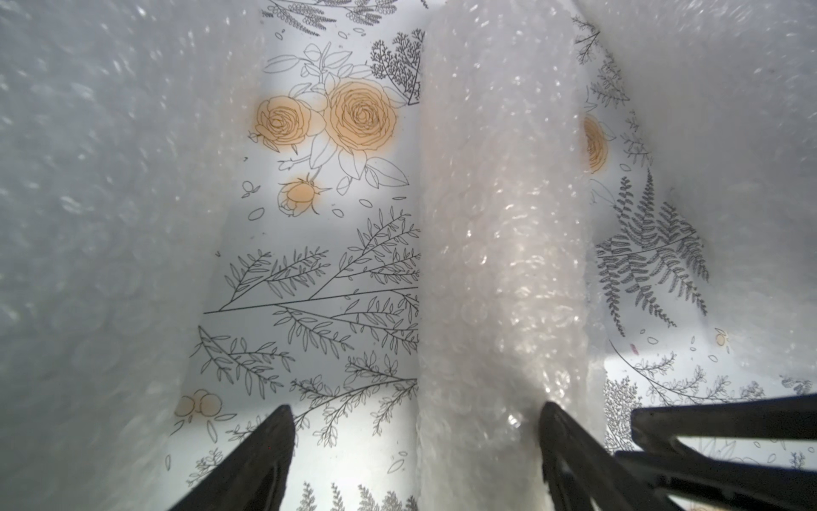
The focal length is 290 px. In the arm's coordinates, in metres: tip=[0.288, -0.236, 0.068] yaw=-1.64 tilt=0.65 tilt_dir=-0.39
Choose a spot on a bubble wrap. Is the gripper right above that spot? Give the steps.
Bubble wrap: pixel (126, 87)
Spot straight below the gripper: (387, 374)
Error right in the picture: about -0.086 m
Error up in the picture: about 0.092 m
Picture right, in the arm's axes = (cos(yaw), sin(yaw)) = (cos(-1.64), sin(-1.64)) = (-0.069, -0.998)
Picture up, in the arm's axes = (-sin(yaw), cos(yaw)) = (0.998, -0.069)
Move = error right * picture right + error up * picture up = -0.086 * (-0.069, -0.998) + 0.092 * (0.998, -0.069) = (0.098, 0.079) m
Target = tip + move = (0.288, -0.236) + (0.098, 0.079) = (0.386, -0.157) m
Distance to move = sqrt(0.098^2 + 0.079^2) = 0.126 m
Lined up (within 0.02 m)? 0.126 >= 0.02, so no
